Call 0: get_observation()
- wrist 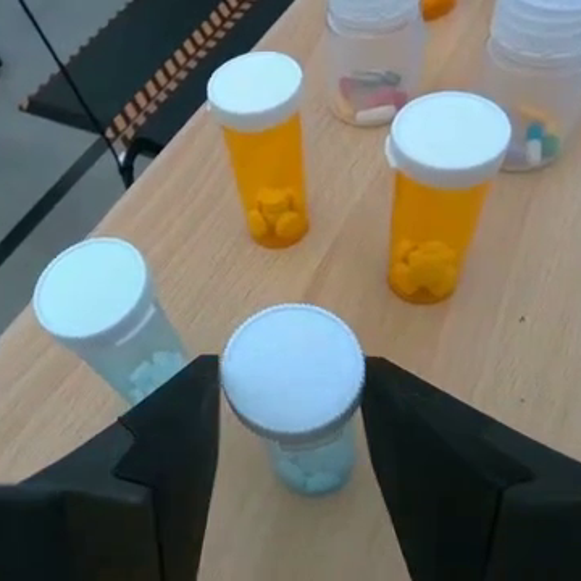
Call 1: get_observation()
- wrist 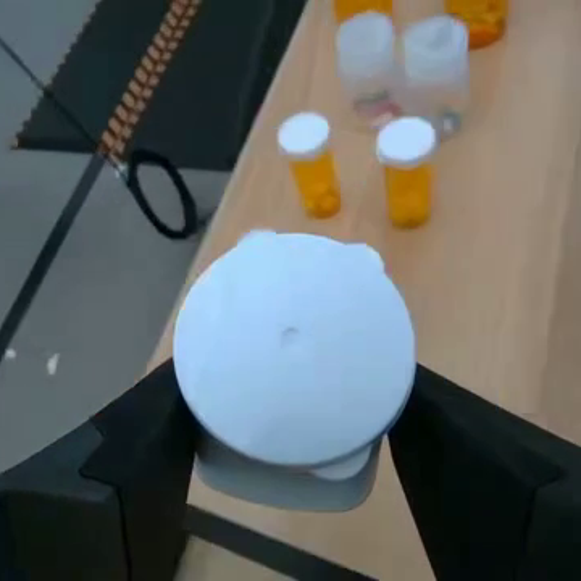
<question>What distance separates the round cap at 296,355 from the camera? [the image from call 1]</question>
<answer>81 mm</answer>
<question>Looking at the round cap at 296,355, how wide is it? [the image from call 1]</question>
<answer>38 mm</answer>
